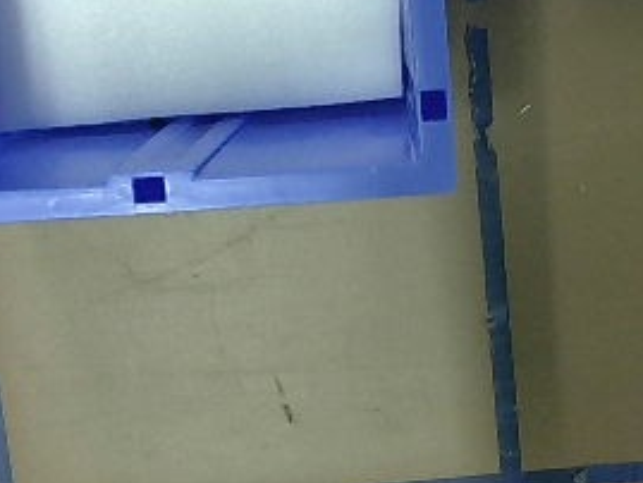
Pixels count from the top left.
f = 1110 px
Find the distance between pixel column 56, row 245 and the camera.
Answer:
20.7 inches
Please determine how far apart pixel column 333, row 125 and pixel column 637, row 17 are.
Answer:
5.8 inches
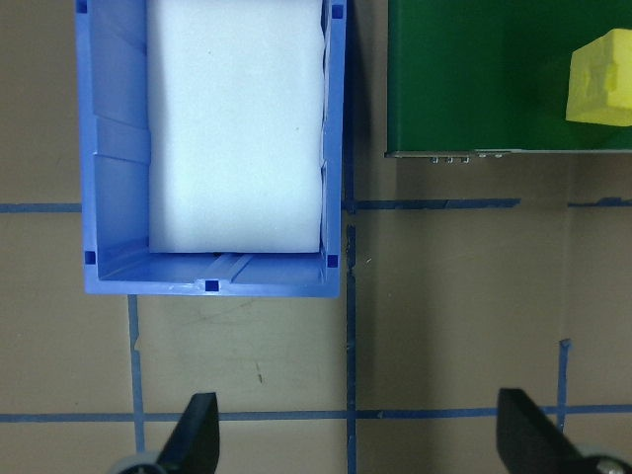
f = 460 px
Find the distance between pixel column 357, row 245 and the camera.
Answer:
19.7 inches
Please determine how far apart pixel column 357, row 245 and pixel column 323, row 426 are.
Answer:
8.4 inches
